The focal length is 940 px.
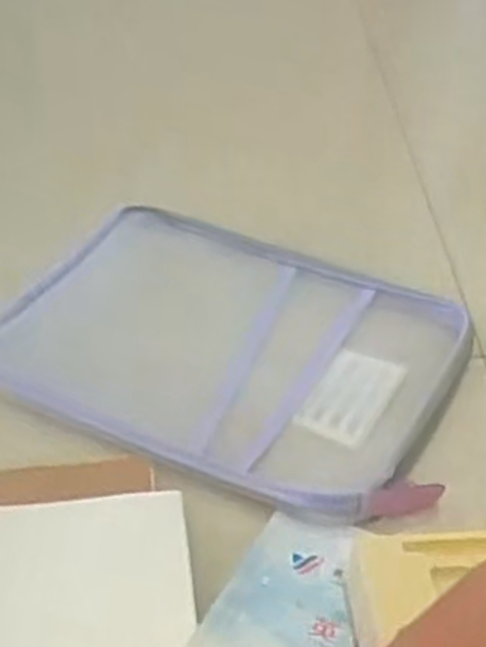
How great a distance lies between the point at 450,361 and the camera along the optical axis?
0.729 m

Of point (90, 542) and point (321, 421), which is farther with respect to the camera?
point (321, 421)

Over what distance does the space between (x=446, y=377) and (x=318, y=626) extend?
0.263 meters

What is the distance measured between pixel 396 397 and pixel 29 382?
0.274m

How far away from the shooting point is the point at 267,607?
532mm

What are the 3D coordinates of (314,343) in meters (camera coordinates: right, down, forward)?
(0.056, 0.016, 0.738)

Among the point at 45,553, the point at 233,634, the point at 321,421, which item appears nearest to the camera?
the point at 233,634

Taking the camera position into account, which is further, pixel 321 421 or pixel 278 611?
pixel 321 421

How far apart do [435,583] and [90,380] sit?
0.317 metres

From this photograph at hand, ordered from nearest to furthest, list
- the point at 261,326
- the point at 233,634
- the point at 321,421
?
1. the point at 233,634
2. the point at 321,421
3. the point at 261,326

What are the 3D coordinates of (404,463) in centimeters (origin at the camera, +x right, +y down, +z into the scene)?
(11.4, 9.8, 64.9)

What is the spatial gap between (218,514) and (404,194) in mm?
1263

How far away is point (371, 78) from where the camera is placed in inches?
62.12

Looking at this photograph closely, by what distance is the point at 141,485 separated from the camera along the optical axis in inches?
23.92

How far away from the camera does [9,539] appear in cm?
57.9

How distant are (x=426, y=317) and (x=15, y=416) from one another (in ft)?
1.078

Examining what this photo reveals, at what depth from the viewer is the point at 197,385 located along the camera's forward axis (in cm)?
72.1

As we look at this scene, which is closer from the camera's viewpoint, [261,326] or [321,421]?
[321,421]

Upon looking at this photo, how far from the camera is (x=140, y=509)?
588mm

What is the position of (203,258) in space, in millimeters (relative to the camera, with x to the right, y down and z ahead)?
(-32, -52, 803)

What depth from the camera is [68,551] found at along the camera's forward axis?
58.2 centimetres

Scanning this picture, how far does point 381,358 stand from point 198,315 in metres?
0.152

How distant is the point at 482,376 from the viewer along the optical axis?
0.722 meters
